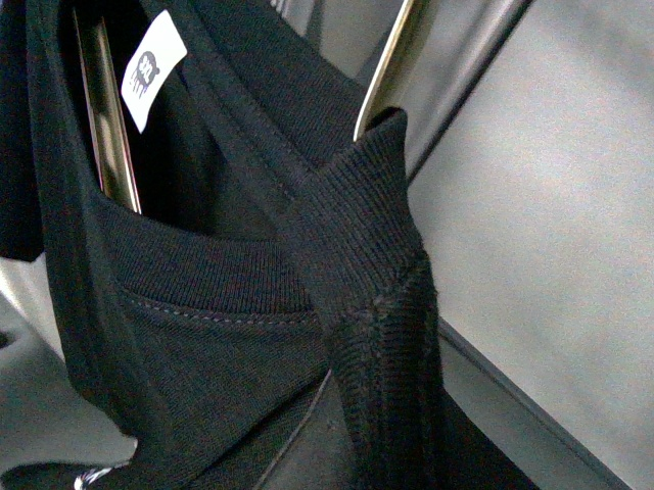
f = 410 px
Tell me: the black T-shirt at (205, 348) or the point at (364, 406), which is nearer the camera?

point at (364, 406)

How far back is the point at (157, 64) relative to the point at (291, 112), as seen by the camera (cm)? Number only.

4.0

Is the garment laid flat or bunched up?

It is bunched up and hanging in folds.

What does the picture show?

A close-up of dark fabric with a small printed label, held up by thin gripper fingers in front of a plain grey background.

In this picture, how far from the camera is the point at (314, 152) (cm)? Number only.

7.7

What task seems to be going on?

A gripper seems to be handling a piece of clothing.

